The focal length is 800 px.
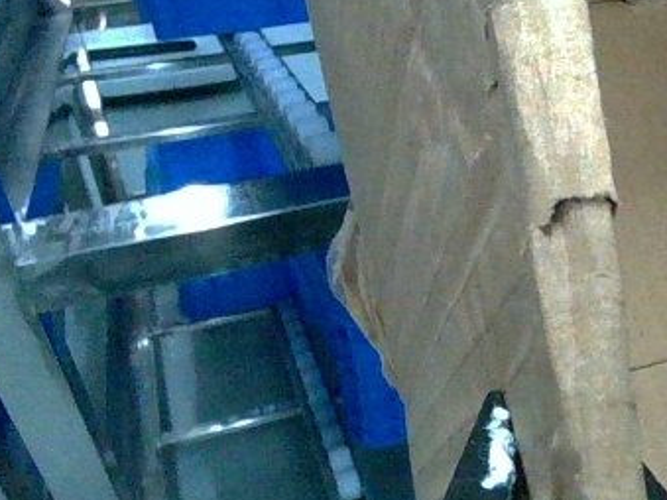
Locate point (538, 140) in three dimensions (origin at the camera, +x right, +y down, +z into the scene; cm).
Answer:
(1.9, -1.0, 7.3)

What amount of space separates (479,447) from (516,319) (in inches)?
0.57

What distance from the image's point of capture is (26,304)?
472mm

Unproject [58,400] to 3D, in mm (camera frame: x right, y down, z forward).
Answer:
(-162, 90, 509)

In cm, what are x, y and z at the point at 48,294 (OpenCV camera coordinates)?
(-16.5, 2.6, 50.2)

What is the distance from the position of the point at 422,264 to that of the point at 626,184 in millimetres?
176

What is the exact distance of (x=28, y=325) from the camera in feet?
1.55

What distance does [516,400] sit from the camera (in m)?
0.08

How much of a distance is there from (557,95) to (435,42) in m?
0.04

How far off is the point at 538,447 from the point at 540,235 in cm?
2.1

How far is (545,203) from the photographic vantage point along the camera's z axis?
7.1cm

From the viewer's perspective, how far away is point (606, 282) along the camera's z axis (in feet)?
0.22

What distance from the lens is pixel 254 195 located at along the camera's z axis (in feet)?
1.50

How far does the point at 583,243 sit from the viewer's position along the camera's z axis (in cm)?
6.9

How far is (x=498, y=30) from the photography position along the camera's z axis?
0.08m

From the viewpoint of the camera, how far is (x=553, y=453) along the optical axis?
0.07 meters

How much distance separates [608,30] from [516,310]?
0.26 meters
